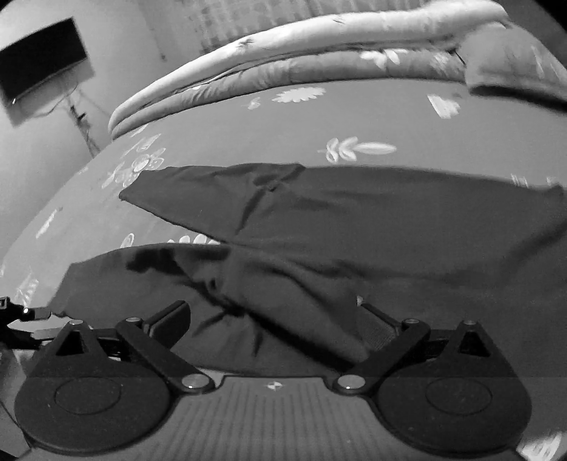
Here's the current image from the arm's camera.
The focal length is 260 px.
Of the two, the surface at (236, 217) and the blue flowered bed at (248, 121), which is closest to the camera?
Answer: The surface at (236, 217)
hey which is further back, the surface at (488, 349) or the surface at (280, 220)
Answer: The surface at (280, 220)
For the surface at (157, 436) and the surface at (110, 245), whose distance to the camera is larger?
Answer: The surface at (110, 245)
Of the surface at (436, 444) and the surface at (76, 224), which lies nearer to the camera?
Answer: The surface at (436, 444)
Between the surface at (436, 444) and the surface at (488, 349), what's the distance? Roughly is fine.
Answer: About 5 cm
